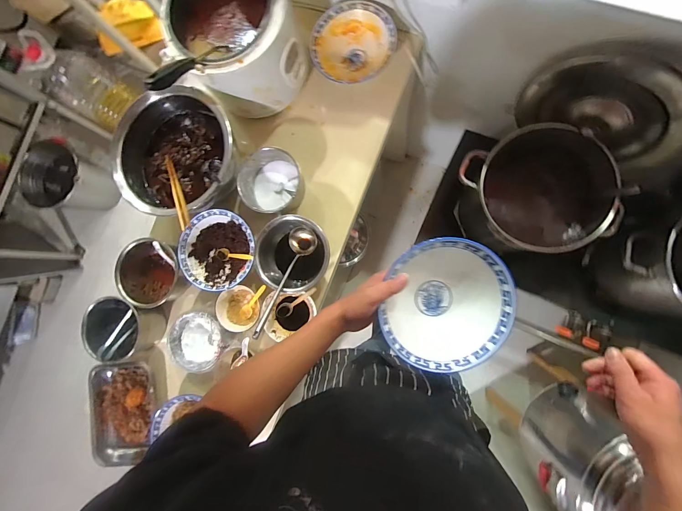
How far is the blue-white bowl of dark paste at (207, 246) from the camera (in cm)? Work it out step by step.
Endpoints: (215, 208), (215, 292)
True span ≈ 20.5 cm
Span in pixels = 292 − 208 = 84 px
Focal length ≈ 310 px
Distance = focal length × true span / span in pixels = 310 × 20.5 / 84 = 75.7 cm
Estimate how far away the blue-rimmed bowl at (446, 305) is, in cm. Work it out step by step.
Endpoints: (378, 309), (515, 309)
True span ≈ 20.8 cm
Span in pixels = 515 − 378 = 137 px
Distance = focal length × true span / span in pixels = 310 × 20.8 / 137 = 47.1 cm
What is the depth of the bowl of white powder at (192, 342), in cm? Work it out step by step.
Endpoints: (195, 311), (195, 373)
True span ≈ 14.8 cm
Span in pixels = 373 − 311 = 62 px
Distance = focal length × true span / span in pixels = 310 × 14.8 / 62 = 74.0 cm
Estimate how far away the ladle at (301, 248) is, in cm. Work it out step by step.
Endpoints: (297, 227), (256, 339)
True span ≈ 26.9 cm
Span in pixels = √((297 − 256)² + (339 − 227)²) = 119 px
Distance = focal length × true span / span in pixels = 310 × 26.9 / 119 = 70.1 cm
